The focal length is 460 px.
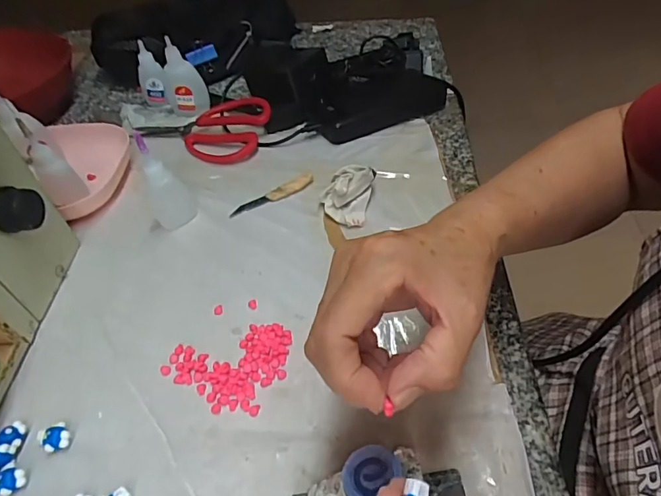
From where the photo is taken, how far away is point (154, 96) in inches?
23.71

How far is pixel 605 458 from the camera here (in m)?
0.24

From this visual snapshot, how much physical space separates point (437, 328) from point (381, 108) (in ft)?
1.17

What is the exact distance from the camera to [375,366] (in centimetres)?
23.6

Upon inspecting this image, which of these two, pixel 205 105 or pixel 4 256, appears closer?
pixel 4 256

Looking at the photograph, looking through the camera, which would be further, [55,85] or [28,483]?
[55,85]

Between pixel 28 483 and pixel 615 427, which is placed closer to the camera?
pixel 615 427

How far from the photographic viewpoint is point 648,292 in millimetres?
245

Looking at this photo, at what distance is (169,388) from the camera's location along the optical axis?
0.32m

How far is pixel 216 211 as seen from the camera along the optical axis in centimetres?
44.0

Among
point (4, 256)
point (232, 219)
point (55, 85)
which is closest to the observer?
point (4, 256)

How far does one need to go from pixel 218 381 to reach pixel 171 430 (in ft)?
0.13

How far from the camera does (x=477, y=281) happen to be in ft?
0.73

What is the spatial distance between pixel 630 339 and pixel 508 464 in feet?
0.34

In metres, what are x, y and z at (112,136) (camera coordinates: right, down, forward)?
(-0.230, -0.119, 0.508)

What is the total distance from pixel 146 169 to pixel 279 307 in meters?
0.16

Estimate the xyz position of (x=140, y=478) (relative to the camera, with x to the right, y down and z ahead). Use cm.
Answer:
(-11.2, 13.6, 28.2)

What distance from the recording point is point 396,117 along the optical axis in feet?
1.72

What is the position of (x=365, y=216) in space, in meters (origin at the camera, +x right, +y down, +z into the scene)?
(0.032, -0.029, 0.418)

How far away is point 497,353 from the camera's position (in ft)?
1.07

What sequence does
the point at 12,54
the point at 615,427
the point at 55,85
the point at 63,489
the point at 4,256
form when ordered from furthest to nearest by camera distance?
the point at 12,54
the point at 55,85
the point at 4,256
the point at 63,489
the point at 615,427

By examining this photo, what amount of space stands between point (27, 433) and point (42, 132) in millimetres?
316

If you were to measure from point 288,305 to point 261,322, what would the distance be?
0.02 meters
